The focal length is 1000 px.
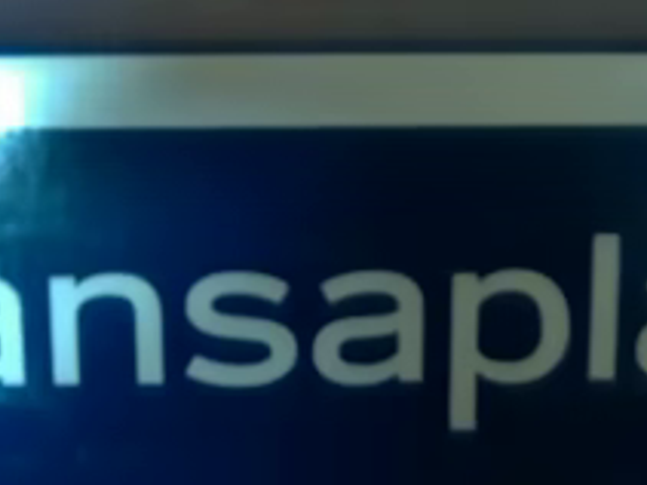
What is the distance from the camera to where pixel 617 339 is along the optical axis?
53mm

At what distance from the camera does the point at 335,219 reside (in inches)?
2.00

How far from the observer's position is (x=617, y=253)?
0.170ft

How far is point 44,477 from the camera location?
54 mm

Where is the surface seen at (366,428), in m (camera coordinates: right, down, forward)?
(0.002, 0.010, 0.054)

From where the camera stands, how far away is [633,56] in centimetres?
4.9

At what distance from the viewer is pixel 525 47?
0.162 feet

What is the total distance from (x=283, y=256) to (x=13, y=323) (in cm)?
1.5

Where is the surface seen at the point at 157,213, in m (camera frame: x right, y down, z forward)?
(-0.008, -0.002, 0.051)

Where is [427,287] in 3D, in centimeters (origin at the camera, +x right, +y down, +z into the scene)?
(0.5, 0.2, 5.2)

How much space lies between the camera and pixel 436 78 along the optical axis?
4.9 cm

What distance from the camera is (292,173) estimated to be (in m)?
0.050

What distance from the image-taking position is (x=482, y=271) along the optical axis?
0.170 feet
